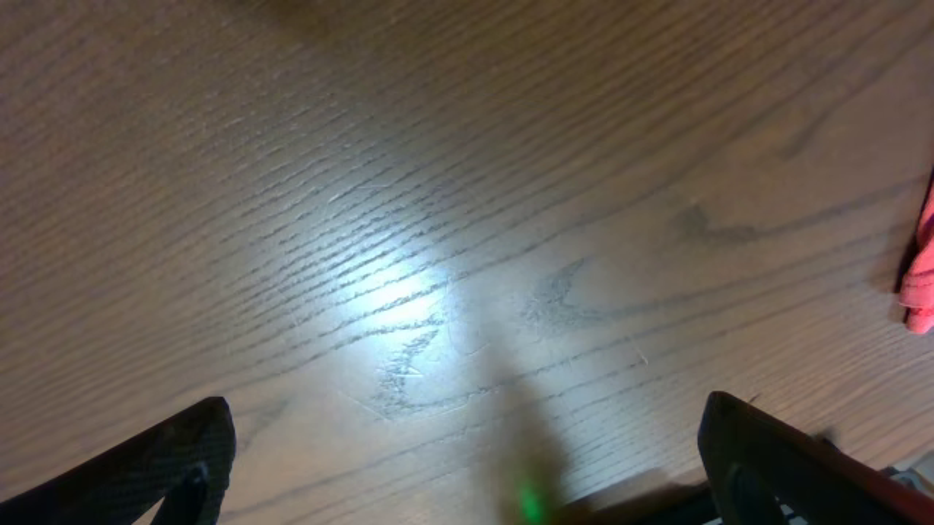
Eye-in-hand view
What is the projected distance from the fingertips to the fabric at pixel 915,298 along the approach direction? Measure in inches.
5.7 inches
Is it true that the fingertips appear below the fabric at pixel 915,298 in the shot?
yes
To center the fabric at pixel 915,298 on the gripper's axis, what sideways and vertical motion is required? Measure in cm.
23.6 centimetres to the right; 4.9 centimetres down
